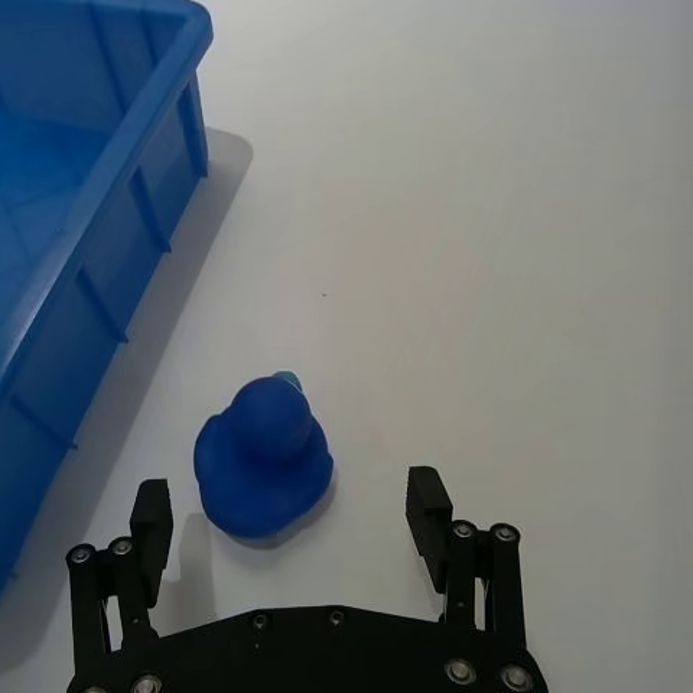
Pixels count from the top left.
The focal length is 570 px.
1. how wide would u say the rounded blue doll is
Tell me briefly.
About 0.045 m.
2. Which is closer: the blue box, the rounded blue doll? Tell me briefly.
the rounded blue doll
